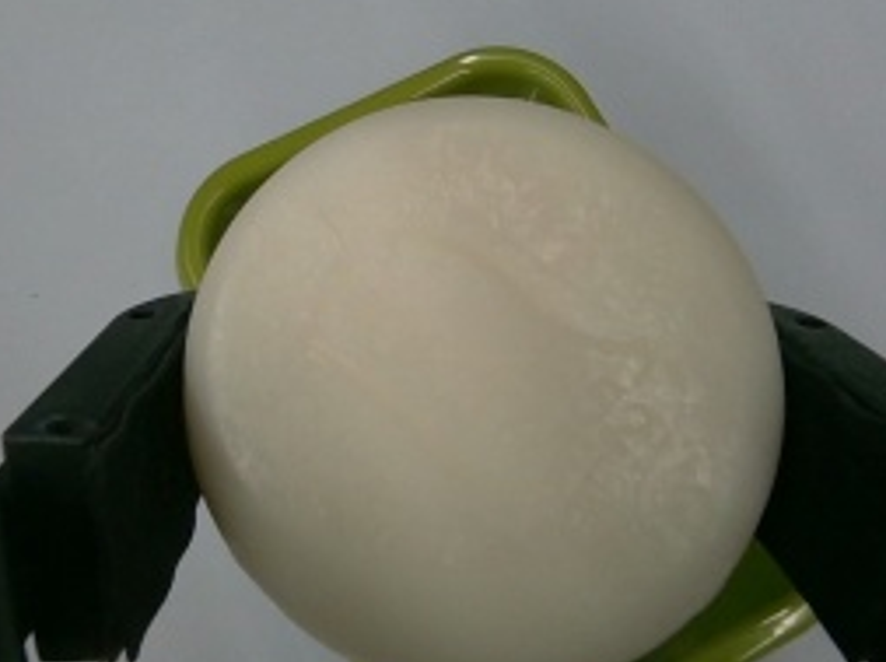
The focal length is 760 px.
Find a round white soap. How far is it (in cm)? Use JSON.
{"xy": [485, 362], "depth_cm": 7.2}
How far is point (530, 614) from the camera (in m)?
0.068
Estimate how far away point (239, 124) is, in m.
0.201
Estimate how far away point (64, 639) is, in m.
0.069
